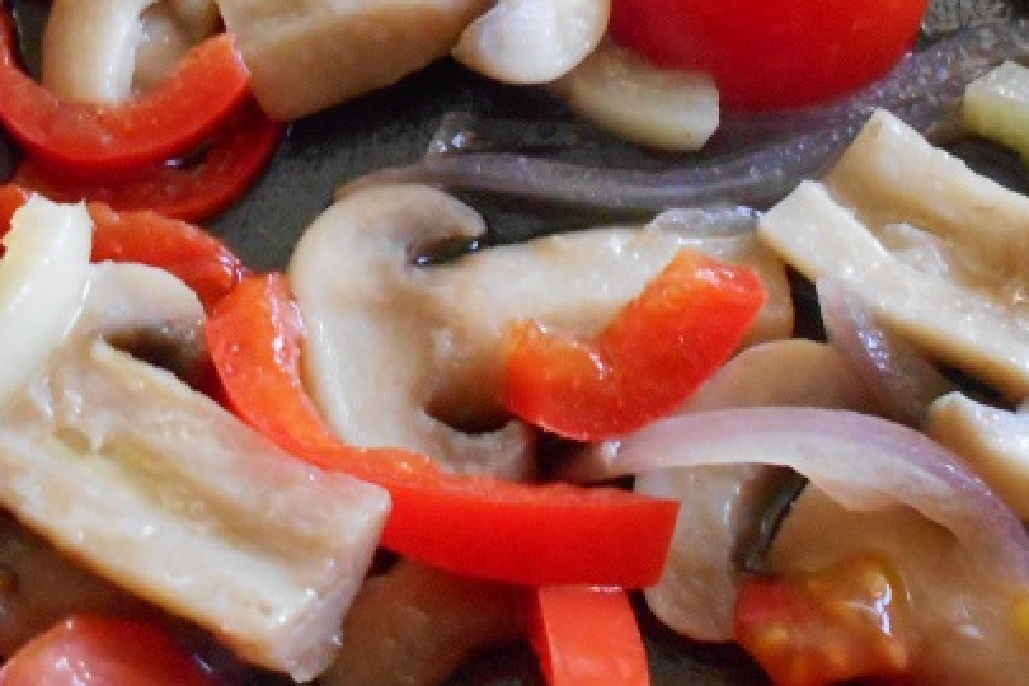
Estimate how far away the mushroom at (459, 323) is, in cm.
17.2
